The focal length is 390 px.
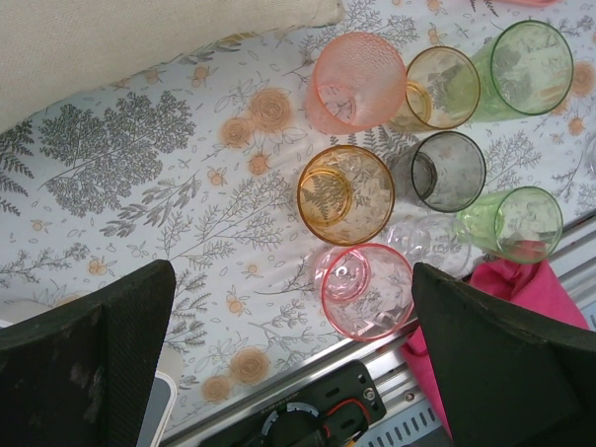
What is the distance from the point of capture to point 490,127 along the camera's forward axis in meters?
0.44

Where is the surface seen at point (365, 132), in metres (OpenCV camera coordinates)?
(0.072, -0.097, 0.413)

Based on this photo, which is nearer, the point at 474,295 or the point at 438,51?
the point at 474,295

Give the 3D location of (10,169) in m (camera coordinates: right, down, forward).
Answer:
(-0.272, -0.051, 0.355)

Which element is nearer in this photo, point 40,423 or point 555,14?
point 40,423

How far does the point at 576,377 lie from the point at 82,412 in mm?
96

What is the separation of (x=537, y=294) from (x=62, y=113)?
50.3 cm

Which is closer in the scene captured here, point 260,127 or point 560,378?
point 560,378

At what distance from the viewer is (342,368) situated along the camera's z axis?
1.379 feet

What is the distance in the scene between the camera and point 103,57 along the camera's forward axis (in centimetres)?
27.3

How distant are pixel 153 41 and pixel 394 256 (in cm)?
25.8

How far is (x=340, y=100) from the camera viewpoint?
0.41 m

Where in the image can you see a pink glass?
[366, 288]

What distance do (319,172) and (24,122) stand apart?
28.8 cm

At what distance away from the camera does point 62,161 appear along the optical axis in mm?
362

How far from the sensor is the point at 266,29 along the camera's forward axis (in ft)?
1.05

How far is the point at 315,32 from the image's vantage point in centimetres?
39.7

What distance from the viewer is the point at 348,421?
0.42 m
